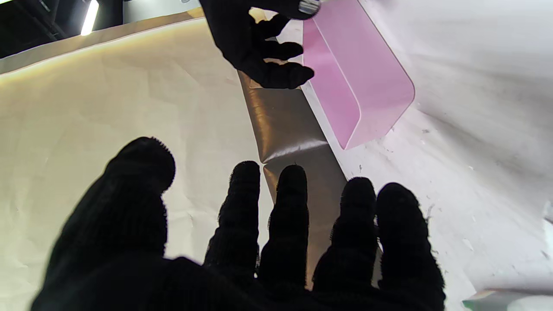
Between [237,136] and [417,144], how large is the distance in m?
0.47

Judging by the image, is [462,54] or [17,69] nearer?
[462,54]

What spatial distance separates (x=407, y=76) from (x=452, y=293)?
0.844ft

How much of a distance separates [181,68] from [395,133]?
2.400 ft

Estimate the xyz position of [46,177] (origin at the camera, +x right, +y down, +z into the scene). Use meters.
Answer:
(-0.603, 0.048, 0.616)

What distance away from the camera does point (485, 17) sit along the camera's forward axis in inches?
5.76

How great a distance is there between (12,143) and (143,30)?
57.6cm

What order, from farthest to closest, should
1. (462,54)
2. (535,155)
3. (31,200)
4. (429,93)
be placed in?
(31,200), (429,93), (462,54), (535,155)

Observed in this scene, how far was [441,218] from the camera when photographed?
9.90 inches

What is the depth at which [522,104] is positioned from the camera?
142 mm

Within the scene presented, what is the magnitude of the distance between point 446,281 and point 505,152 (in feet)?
0.65

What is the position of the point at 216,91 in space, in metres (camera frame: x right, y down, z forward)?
(-0.176, -0.211, 0.727)

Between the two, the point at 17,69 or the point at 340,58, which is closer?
the point at 340,58

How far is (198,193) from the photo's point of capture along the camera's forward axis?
0.56m

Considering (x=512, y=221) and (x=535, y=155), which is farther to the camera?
(x=512, y=221)

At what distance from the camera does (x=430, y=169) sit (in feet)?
0.81

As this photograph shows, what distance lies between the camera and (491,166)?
17.6cm

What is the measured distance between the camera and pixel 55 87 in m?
0.80

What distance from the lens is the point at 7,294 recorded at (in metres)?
0.48

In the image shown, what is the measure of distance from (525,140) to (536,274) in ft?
0.34

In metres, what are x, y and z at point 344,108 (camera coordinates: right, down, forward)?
(0.099, -0.072, 0.330)

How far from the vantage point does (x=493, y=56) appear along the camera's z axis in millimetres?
150

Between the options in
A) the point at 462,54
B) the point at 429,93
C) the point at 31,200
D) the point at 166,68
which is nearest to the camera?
the point at 462,54
